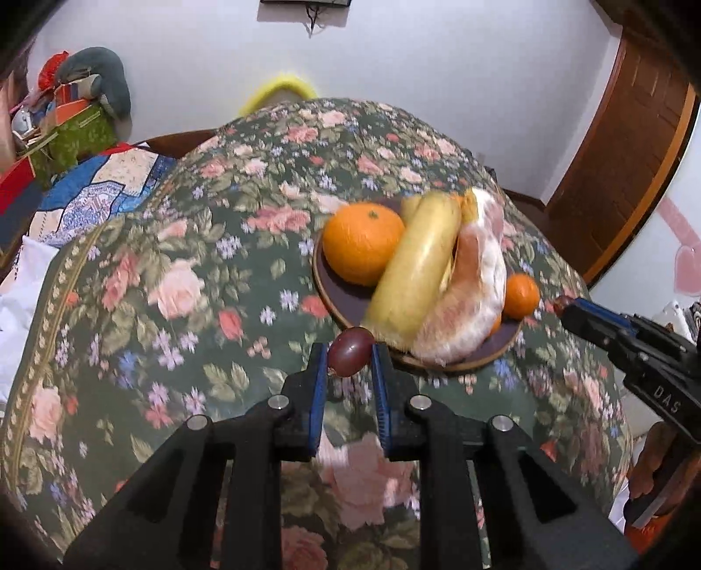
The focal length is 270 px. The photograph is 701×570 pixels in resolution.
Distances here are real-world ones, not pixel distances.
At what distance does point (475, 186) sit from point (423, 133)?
0.196 meters

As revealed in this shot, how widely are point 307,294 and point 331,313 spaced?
2.2cm

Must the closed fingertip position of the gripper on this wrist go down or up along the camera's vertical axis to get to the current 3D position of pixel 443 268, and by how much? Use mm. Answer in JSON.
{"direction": "up", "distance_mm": 43}

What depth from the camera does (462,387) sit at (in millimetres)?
171

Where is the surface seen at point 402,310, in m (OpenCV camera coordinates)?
(0.029, 0.015, 0.149)

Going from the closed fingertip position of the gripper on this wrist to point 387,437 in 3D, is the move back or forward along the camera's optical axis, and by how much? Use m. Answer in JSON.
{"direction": "back", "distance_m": 0.063}

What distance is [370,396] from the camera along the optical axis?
158 mm

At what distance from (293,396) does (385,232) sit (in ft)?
0.438

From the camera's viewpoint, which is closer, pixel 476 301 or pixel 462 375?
pixel 476 301

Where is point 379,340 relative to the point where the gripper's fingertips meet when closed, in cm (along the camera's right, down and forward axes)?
(1.6, -0.2, 1.9)

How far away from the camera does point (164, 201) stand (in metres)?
0.331

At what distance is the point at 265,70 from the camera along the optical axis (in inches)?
37.19

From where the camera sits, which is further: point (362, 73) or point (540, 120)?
point (540, 120)

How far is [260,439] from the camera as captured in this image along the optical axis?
6.0cm

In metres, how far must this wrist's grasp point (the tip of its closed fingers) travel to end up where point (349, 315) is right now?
0.056

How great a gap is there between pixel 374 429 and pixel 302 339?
0.073 meters

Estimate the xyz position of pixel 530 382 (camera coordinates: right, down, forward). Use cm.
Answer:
(14.8, 8.1, 17.5)

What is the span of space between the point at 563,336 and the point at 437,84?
4.831ft

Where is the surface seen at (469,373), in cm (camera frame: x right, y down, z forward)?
(8.8, 6.7, 17.8)

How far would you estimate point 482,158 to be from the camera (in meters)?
1.549

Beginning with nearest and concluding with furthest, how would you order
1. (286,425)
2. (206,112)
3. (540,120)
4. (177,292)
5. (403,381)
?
(286,425) < (403,381) < (177,292) < (206,112) < (540,120)

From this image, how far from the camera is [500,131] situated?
1368 mm

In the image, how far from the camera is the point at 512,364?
18.3 cm

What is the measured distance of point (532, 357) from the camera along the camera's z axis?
0.630 feet

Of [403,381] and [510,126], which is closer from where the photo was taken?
[403,381]

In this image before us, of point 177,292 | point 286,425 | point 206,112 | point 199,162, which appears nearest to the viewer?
point 286,425

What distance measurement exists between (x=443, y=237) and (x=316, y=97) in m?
1.323
